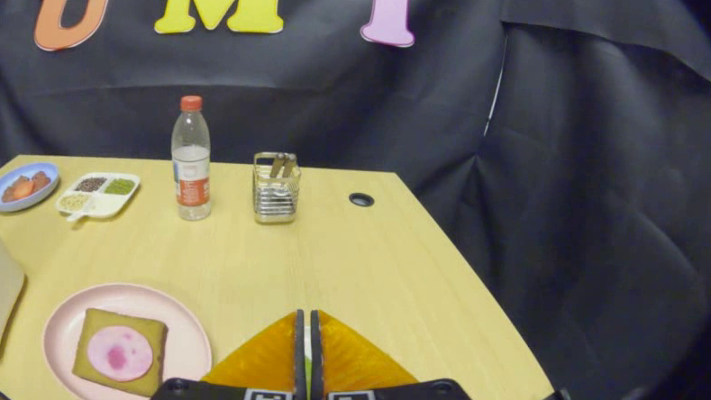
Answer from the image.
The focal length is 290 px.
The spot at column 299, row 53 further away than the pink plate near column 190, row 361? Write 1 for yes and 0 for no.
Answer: 1
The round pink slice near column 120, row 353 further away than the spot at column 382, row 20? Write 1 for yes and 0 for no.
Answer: 0
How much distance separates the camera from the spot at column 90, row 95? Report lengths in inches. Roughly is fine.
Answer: 20 inches from the camera.
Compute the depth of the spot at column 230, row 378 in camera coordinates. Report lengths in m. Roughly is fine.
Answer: I'd estimate 0.08 metres.
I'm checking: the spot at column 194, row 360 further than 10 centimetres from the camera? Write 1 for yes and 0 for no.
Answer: 1
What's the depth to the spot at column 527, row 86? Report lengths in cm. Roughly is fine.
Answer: 70 centimetres or so.
